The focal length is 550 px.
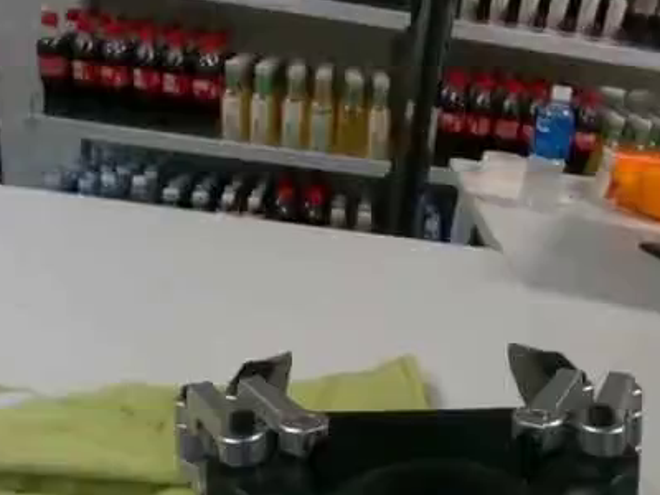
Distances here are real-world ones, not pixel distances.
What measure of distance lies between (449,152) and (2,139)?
1074 mm

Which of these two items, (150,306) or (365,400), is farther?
(150,306)

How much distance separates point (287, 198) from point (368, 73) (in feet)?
1.260

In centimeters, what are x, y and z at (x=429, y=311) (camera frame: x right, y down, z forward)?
(9.7, 6.1, 51.9)

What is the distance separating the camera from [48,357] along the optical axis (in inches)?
15.67

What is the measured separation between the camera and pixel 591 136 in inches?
53.42

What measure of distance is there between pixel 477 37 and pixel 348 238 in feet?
2.788

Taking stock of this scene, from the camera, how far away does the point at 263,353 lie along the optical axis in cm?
42.4

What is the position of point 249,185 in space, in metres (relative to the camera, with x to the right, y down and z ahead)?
(-0.220, -0.174, 1.578)

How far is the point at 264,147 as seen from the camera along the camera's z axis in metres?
1.372

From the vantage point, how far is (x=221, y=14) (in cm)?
157.8

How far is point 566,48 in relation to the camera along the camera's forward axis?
129.2 centimetres

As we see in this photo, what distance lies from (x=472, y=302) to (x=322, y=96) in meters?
0.938

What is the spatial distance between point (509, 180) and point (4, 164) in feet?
3.852

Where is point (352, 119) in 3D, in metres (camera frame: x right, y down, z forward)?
(0.060, -0.320, 1.375)

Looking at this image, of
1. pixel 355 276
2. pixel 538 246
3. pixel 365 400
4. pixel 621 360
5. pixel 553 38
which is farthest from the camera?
pixel 553 38

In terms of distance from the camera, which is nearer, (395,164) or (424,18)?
(424,18)

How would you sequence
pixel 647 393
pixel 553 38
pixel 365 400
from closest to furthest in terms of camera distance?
pixel 365 400 < pixel 647 393 < pixel 553 38

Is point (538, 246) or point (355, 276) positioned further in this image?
point (538, 246)

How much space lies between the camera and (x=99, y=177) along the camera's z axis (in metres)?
1.508

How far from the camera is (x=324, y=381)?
15.37 inches

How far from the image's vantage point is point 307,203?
1.448 m

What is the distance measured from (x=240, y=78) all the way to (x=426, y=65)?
1.529 ft
